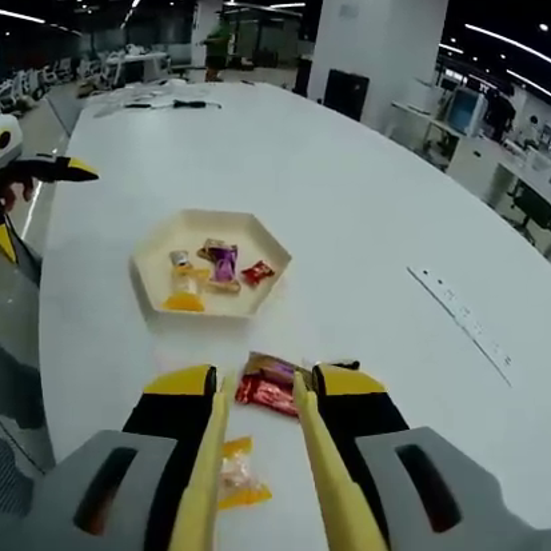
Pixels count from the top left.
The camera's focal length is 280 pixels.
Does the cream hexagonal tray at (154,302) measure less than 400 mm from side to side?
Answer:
Yes
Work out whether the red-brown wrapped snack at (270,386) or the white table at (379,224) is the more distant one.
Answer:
white table
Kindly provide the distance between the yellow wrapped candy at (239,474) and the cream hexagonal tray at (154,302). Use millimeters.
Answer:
212
